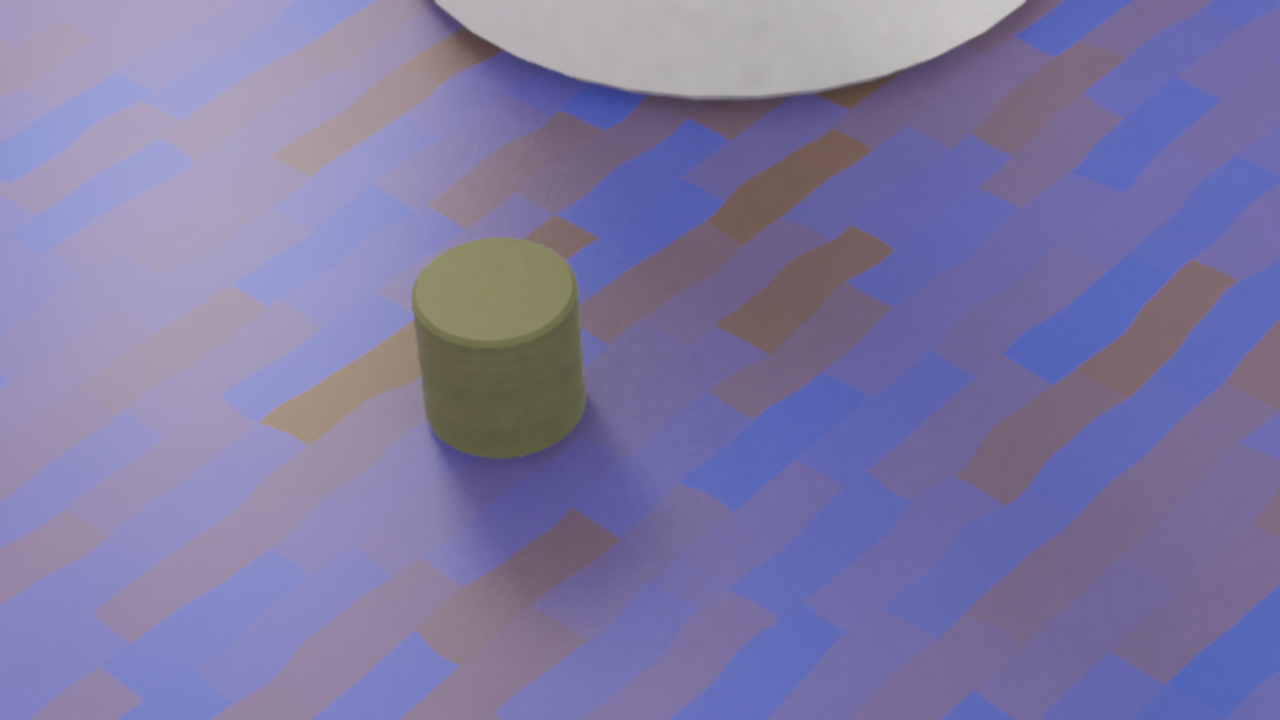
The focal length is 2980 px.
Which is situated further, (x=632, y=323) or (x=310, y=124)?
(x=310, y=124)

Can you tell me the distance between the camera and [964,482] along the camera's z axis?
0.498m

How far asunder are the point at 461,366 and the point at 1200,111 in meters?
0.164

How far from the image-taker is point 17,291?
0.544 meters

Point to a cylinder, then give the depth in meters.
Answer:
(499,347), 0.488 meters

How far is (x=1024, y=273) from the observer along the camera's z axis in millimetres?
536

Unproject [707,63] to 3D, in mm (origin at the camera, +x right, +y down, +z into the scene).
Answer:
(13, -56, 567)

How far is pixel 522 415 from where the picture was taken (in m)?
0.499

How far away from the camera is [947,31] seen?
1.891ft

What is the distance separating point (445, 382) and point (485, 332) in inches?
0.53

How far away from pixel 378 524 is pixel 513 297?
4.4 cm

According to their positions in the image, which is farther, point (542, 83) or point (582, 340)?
point (542, 83)

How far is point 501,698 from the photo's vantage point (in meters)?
0.467

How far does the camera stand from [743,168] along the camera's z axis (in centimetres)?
56.2

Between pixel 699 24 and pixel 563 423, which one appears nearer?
pixel 563 423

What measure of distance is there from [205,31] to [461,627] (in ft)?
0.572

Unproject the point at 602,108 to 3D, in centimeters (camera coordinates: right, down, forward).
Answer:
(-0.7, -4.9, 57.7)

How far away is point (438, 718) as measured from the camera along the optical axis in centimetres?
46.5
